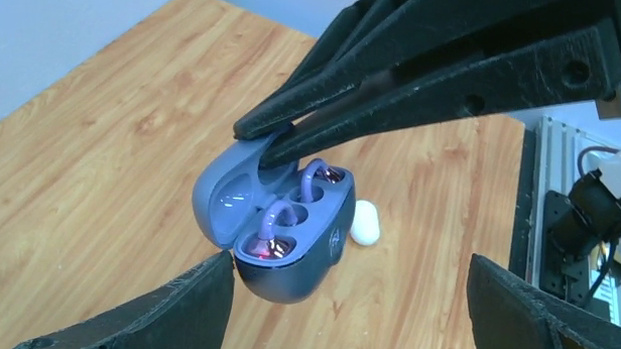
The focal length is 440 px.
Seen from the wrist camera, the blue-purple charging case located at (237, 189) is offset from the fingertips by 3.8 centimetres left.
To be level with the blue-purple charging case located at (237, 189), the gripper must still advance 1.9 centimetres.
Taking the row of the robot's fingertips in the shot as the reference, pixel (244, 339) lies below it.
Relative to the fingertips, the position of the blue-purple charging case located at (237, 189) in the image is higher.
